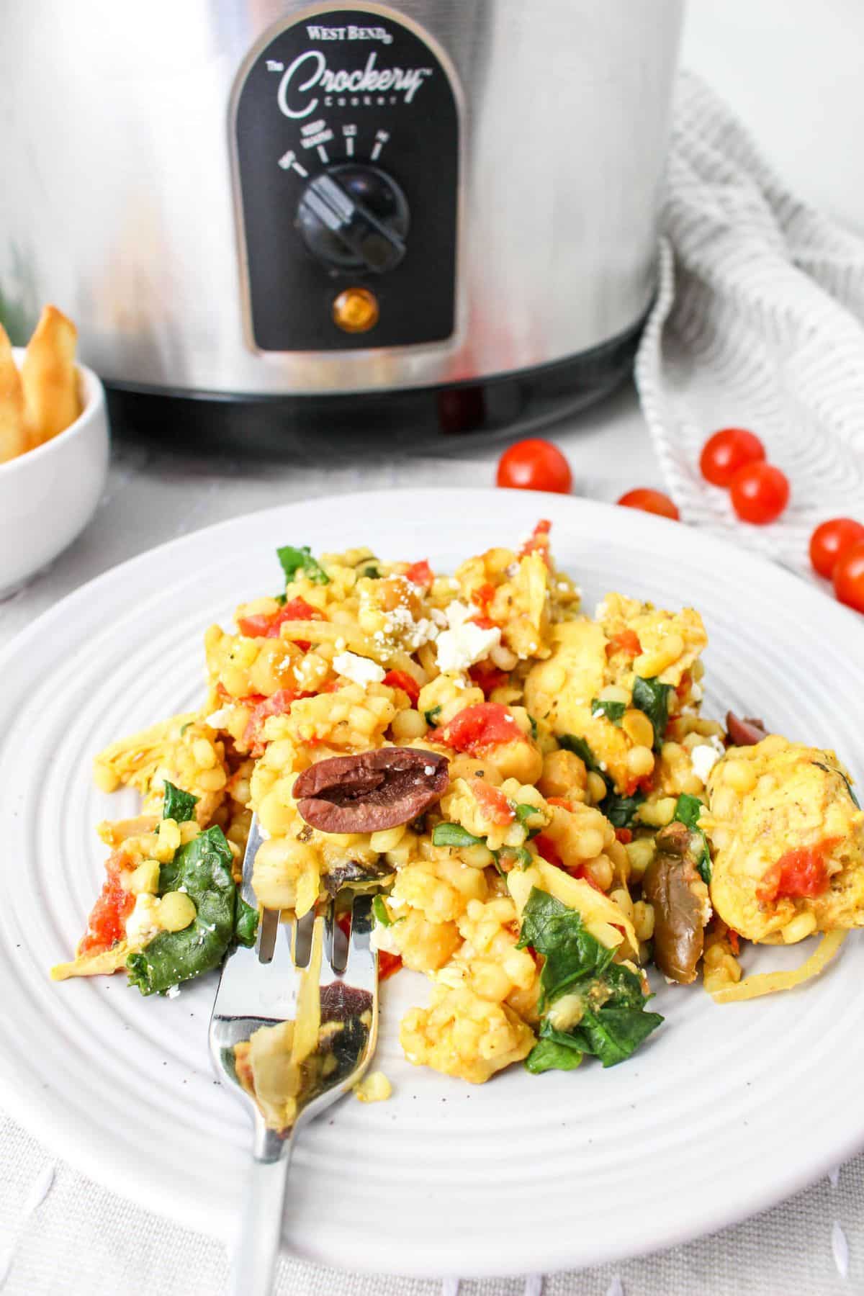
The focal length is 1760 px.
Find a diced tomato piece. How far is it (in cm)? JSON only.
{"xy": [109, 911], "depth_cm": 31.8}
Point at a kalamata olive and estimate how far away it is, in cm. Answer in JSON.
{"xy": [677, 903], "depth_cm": 31.5}
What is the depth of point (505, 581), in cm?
36.3
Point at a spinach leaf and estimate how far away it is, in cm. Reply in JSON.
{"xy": [585, 980], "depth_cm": 29.9}
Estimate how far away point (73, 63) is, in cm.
40.3
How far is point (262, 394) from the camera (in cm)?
45.5
